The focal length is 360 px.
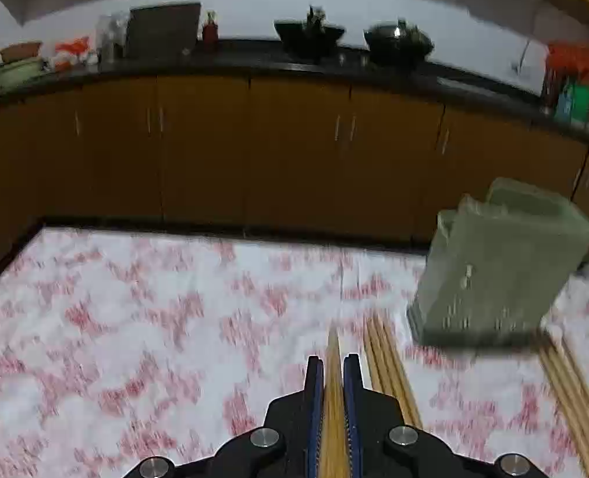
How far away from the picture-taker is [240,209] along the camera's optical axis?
155.5cm

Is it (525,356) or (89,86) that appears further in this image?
(89,86)

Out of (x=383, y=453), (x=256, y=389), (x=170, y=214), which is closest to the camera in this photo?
(x=383, y=453)

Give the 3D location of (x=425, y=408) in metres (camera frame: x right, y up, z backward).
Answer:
(0.100, -0.130, -0.242)

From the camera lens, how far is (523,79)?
1.63m

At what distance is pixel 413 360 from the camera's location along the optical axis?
11.24 inches

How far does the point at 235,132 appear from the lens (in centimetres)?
137.6

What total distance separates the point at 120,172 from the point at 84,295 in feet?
4.39

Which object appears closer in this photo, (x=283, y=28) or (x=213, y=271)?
(x=213, y=271)

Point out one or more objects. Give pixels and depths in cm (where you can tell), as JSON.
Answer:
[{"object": "pale green perforated utensil holder", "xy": [498, 271], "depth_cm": 24.9}, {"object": "floral tablecloth", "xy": [102, 353], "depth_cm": 26.3}, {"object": "wooden chopstick", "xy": [333, 423]}]

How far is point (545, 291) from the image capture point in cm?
26.0

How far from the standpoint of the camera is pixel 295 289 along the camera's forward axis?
35.7cm

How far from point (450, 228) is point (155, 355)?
0.26m

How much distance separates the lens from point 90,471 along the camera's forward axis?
0.568 feet

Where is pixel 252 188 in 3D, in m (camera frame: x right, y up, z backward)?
(-0.179, 0.213, -1.502)

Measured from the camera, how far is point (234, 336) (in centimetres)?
29.7

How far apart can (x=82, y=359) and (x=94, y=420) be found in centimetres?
6.4

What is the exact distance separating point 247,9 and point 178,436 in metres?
1.92
